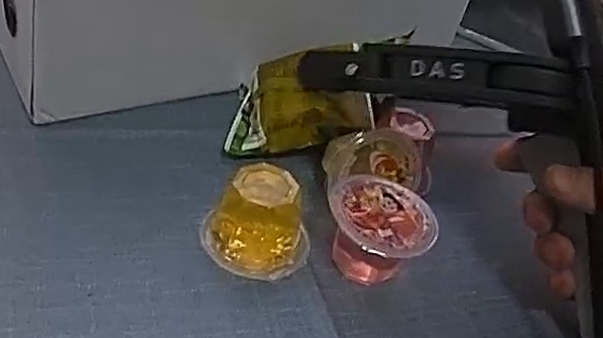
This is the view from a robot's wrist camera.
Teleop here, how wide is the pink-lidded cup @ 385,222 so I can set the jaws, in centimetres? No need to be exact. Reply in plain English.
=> To fit around the pink-lidded cup @ 385,222, the fingers should spread 4 cm.
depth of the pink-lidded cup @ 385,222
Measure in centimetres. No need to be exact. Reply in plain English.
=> The distance from the camera to the pink-lidded cup @ 385,222 is 27 cm.
